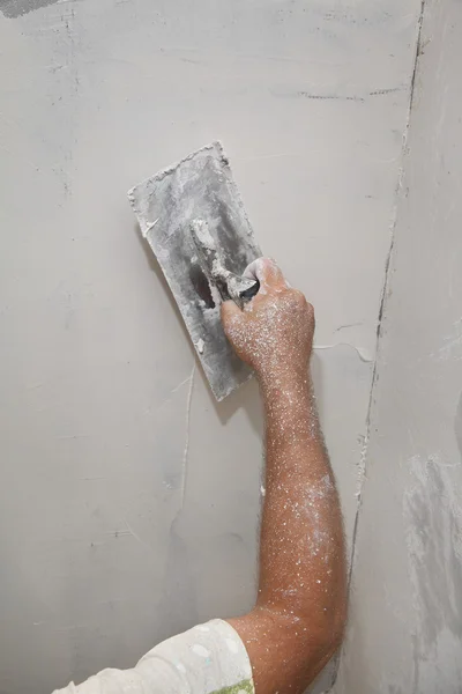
1. Let me know the depth of the plastering trowel.
Its depth is about 38.0 in.
2. Let me know the depth of the spot at pixel (311, 120).
Its depth is about 38.7 in.
3. Let me know the depth of the spot at pixel (111, 282).
Its depth is about 38.6 in.
4. Let me know the depth of the spot at pixel (461, 429).
Its depth is about 33.1 in.
